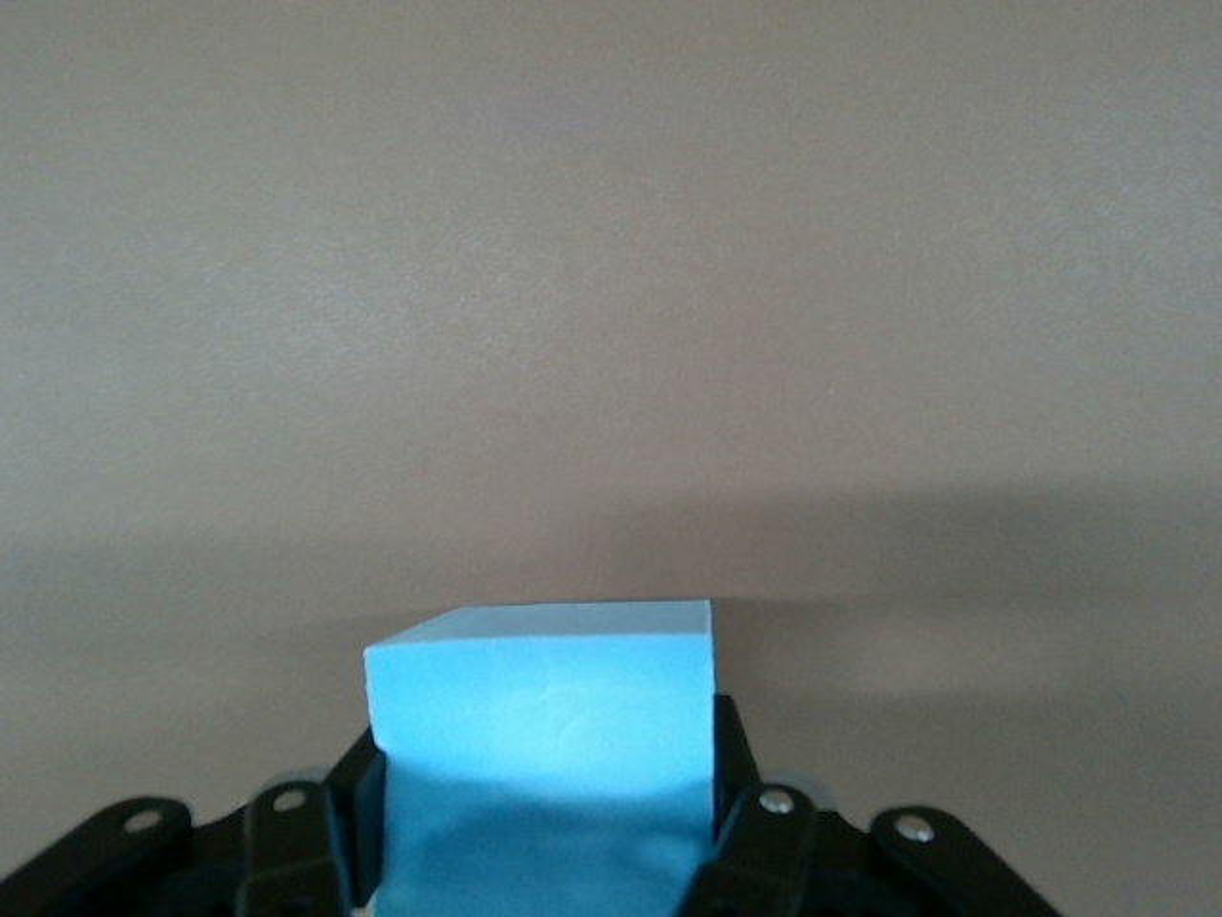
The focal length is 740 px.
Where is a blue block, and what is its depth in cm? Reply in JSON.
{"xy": [545, 730], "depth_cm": 12.5}
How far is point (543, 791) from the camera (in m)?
0.125
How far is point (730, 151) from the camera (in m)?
0.176
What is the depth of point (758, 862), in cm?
9.7
